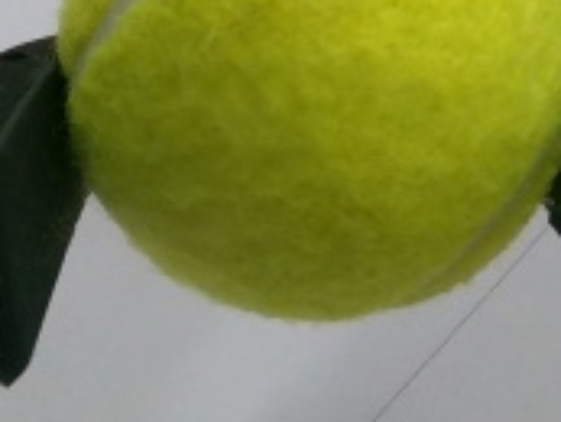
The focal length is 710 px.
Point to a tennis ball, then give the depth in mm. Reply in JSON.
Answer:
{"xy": [325, 50], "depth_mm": 74}

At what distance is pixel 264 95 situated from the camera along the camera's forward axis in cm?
7.7

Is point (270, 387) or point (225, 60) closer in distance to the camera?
point (225, 60)

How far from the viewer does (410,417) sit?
24.1cm

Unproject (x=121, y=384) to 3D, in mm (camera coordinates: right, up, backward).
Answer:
(-51, -55, -229)

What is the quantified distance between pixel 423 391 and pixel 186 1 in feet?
0.658

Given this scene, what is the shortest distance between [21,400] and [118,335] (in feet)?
0.117

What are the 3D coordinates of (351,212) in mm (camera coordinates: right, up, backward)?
(8, 0, -82)

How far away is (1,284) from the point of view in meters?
0.080

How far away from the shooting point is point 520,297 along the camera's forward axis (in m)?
0.280

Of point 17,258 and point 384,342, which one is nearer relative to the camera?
point 17,258

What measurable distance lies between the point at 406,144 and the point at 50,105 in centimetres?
4.7

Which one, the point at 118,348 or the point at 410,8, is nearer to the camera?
the point at 410,8

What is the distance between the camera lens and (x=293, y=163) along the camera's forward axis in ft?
0.261

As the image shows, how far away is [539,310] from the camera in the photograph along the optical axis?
10.95 inches

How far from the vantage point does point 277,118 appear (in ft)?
0.254

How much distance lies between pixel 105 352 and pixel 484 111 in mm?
183

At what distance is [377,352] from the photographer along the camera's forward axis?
25.3 centimetres
